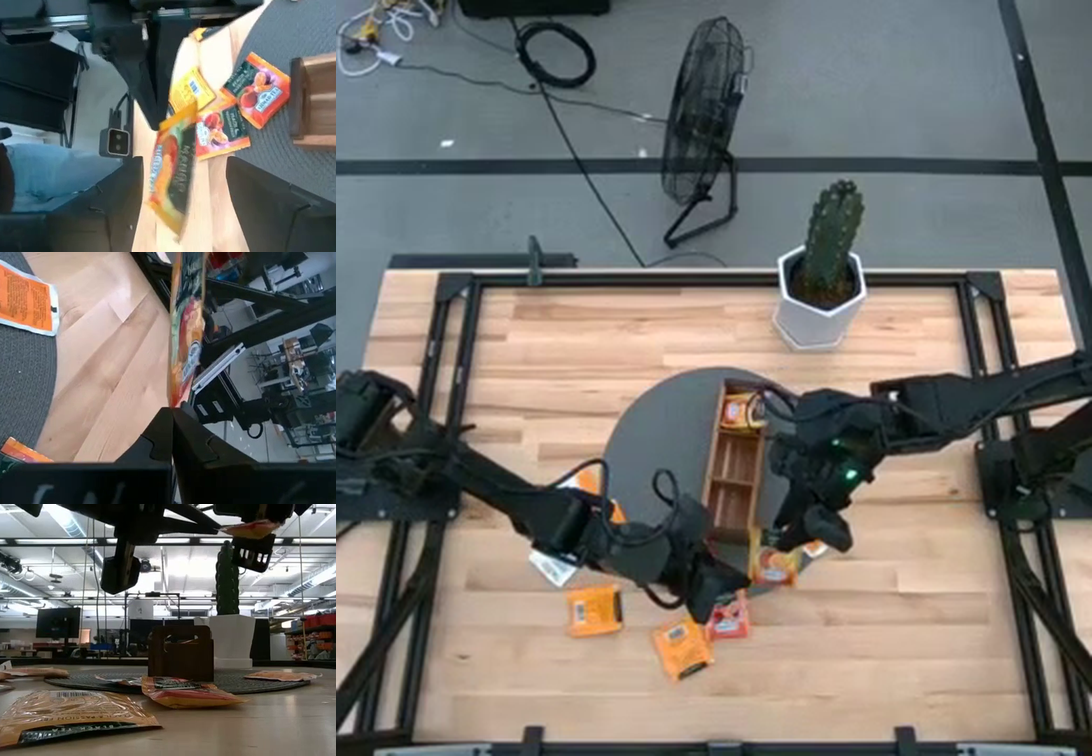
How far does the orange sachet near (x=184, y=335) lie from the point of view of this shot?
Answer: ~104 mm.
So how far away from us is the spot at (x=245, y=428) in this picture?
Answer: ~691 mm.
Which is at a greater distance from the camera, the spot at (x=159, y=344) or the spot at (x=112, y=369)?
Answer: The spot at (x=159, y=344).
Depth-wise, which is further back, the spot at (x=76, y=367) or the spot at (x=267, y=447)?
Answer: The spot at (x=267, y=447).
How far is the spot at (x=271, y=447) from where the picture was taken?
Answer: ~4340 mm.
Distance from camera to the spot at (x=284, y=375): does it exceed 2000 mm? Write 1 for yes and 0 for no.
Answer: 1
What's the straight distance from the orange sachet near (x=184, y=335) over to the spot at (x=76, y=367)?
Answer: ~181 mm.
